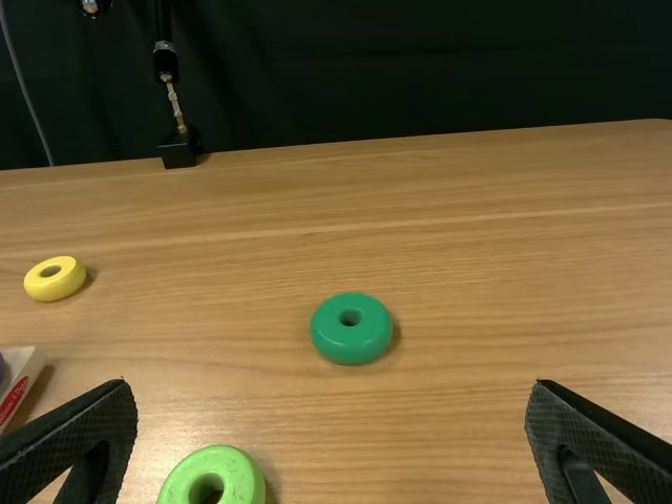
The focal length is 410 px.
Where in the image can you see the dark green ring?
[351,340]

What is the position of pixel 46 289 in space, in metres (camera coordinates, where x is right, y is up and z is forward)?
(-0.247, -0.031, 0.353)

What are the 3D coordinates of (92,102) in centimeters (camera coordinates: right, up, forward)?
(-40.1, 25.8, 68.5)

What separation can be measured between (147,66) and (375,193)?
45.0 centimetres

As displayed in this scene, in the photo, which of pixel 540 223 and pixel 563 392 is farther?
pixel 540 223

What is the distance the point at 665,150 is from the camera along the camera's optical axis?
0.492m

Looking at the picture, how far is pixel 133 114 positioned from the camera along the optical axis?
2.269 ft

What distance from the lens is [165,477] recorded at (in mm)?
227

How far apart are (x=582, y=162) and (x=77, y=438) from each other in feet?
1.833

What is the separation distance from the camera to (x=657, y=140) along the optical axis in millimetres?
518

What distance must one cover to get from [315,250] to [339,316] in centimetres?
11.3

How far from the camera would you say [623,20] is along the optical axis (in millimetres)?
582

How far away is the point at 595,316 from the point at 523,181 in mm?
215

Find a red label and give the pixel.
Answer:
[14,399]

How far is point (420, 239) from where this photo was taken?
1.273 feet

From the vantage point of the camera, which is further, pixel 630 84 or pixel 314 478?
pixel 630 84

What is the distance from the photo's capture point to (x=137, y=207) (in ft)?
1.621

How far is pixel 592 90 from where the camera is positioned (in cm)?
63.6

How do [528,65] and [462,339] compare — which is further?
[528,65]
